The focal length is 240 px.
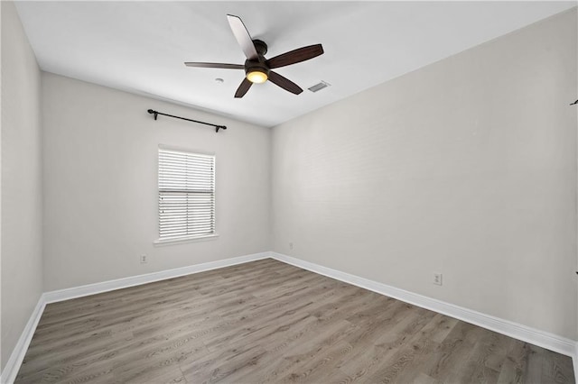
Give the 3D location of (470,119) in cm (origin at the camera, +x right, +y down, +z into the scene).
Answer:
(185, -74, 249)

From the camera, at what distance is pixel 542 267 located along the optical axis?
2.08 metres

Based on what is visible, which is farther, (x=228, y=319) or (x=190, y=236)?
(x=190, y=236)

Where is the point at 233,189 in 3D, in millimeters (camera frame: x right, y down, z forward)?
(-1056, -43, 4637)

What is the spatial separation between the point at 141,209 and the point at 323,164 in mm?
2888

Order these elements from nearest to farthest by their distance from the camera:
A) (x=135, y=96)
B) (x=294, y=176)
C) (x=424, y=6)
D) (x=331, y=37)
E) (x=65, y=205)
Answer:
(x=424, y=6), (x=331, y=37), (x=65, y=205), (x=135, y=96), (x=294, y=176)

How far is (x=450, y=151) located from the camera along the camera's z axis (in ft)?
8.64

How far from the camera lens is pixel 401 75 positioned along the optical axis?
3.02 metres

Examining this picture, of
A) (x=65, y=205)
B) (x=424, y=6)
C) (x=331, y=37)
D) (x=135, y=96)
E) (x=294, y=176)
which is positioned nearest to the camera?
(x=424, y=6)

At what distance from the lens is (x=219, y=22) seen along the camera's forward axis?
2117mm

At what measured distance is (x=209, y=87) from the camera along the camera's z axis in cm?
334

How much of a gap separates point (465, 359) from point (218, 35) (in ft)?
11.3

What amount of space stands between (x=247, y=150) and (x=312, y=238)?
2140 millimetres

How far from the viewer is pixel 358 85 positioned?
329cm

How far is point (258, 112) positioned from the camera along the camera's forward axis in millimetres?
4258

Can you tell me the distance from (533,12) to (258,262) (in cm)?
469

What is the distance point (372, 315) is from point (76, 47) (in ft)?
13.5

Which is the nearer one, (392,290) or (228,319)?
(228,319)

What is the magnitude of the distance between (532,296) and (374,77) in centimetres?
275

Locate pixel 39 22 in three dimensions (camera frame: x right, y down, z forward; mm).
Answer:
(-2172, -1473, 2121)

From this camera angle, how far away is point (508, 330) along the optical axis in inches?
87.1

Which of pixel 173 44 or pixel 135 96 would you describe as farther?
pixel 135 96

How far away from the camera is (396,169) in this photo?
308 centimetres
